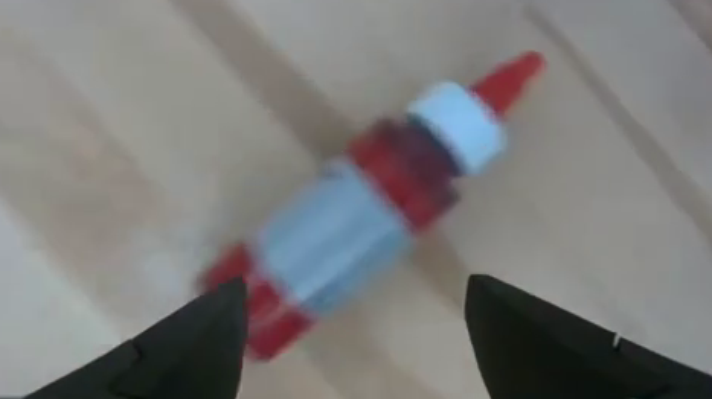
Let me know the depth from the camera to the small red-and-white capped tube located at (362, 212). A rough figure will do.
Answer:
0.14 m
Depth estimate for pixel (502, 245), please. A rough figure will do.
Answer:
0.17 m
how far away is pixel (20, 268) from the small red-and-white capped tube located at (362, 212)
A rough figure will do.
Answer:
0.12 m
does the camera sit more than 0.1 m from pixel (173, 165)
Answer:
Yes
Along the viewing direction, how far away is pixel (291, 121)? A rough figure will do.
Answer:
0.17 m
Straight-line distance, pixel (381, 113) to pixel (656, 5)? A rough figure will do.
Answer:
0.10 m
